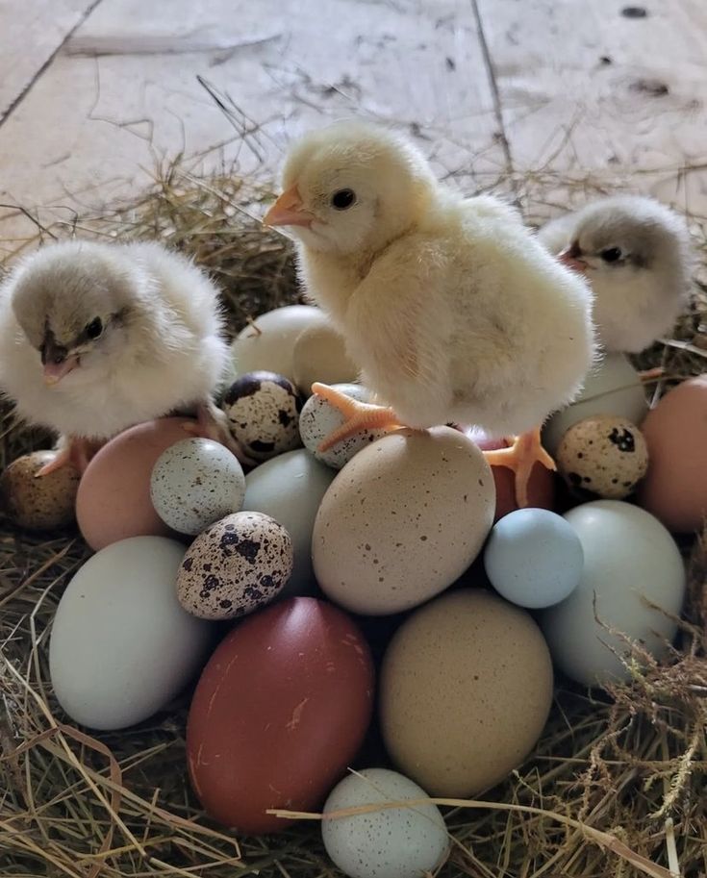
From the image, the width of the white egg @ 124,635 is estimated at 0.040 meters.
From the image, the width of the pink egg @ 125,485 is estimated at 0.041 meters.
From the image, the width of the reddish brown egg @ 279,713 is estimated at 0.042 meters.
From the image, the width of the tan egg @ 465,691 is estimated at 0.043 meters.
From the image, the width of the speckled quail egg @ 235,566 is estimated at 0.024 meters.
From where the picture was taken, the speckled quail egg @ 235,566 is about 0.314 meters away.
